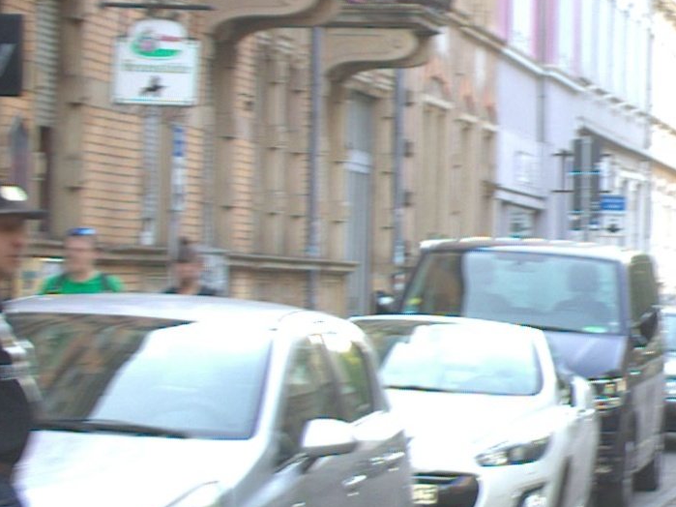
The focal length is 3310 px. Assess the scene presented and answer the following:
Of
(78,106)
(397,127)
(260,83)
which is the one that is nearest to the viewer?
(78,106)

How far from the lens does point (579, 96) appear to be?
54.9 metres

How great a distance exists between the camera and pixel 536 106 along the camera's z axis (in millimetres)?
50785

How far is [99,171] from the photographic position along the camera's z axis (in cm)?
2710

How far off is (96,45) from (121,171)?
1035 mm

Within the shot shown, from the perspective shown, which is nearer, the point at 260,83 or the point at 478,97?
the point at 260,83

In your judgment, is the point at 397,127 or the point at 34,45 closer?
the point at 34,45

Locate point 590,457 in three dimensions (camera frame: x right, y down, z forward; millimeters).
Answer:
(1421, 1139, 18606)

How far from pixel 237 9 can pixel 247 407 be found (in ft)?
61.3

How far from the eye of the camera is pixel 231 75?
2762 centimetres

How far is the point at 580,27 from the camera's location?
180ft

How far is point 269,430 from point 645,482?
33.6 feet

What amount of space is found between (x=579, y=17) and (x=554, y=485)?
3720 centimetres

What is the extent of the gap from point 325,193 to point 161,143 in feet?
24.1

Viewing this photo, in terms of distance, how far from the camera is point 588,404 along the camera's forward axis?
63.1ft

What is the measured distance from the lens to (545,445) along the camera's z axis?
60.4 feet

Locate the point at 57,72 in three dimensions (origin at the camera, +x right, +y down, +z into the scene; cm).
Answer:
(-214, -138, 2560)

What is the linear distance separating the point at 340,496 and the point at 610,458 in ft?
24.6

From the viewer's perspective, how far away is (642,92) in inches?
2542

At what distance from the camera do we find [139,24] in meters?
27.9

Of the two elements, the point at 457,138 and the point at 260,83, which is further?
the point at 457,138

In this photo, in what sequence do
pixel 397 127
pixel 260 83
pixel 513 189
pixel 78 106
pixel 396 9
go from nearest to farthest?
pixel 78 106
pixel 260 83
pixel 396 9
pixel 397 127
pixel 513 189

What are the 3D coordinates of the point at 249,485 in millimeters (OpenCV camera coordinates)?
(-302, 795, 11482)
